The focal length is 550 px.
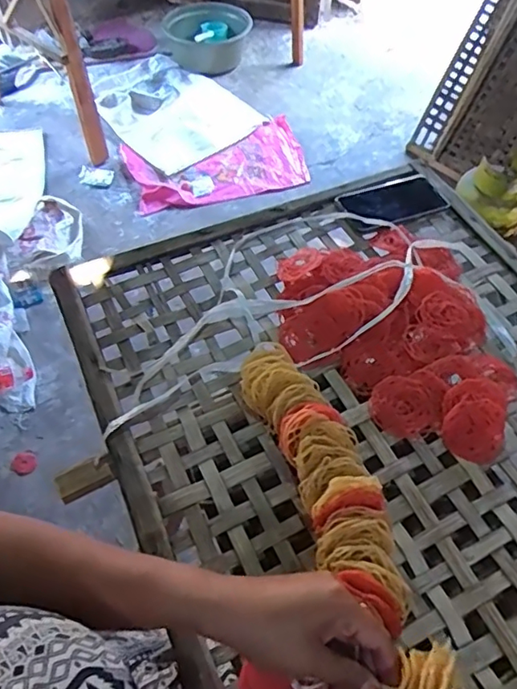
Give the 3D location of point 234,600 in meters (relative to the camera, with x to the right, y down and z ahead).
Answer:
(-0.017, 0.177, 0.391)

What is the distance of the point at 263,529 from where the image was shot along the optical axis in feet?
1.79

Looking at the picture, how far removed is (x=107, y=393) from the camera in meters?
0.60

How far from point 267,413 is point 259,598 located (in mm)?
218

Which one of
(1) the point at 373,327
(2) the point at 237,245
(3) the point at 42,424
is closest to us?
(1) the point at 373,327

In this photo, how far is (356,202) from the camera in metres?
0.81

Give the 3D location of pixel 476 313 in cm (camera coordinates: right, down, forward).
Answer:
(26.7, -4.0, 69.0)

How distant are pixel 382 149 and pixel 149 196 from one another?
3.544 feet

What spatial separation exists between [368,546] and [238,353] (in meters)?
0.26

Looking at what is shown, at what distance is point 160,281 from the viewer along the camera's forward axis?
71.0cm

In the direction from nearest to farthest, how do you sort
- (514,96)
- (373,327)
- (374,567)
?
1. (374,567)
2. (373,327)
3. (514,96)

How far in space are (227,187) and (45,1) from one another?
1106mm

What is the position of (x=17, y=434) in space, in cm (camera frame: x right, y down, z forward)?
(-72.7, 26.9, 165.1)

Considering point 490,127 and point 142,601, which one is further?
point 490,127

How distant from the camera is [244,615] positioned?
0.39 meters

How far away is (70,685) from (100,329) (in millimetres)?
425

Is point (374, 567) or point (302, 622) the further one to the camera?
point (374, 567)

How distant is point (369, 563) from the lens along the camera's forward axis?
0.47 meters

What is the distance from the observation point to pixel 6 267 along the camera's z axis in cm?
203.1

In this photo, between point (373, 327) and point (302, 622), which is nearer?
point (302, 622)

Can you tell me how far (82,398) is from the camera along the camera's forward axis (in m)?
1.74

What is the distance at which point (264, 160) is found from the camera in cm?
246.8

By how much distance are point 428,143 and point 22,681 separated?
247.0cm
